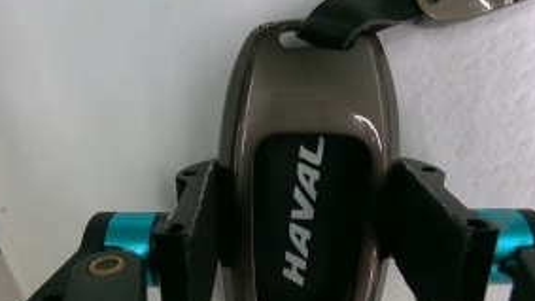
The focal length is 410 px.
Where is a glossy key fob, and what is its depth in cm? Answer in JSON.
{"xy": [309, 127], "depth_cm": 8.5}
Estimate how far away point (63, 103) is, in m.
0.127
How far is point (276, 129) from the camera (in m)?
0.086
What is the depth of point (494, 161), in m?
0.121
